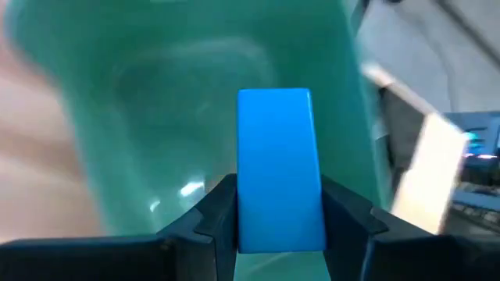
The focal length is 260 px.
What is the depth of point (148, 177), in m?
0.17
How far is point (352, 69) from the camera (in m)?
0.14
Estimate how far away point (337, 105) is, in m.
0.16
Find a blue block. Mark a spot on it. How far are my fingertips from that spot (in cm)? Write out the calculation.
Where the fingertips would meet: at (279, 184), depth ≈ 10.9 cm
Blue block: at (280, 208), depth ≈ 8.5 cm
Ahead = object depth - fingertip depth = 8.5 - 10.9 = -2.4 cm
Right of the fingertips ≈ -0.2 cm
Down from the fingertips ≈ 0.4 cm
Straight-line distance = sqrt(ahead^2 + right^2 + down^2) = sqrt((-2.4)^2 + (-0.2)^2 + 0.4^2) = 2.4 cm
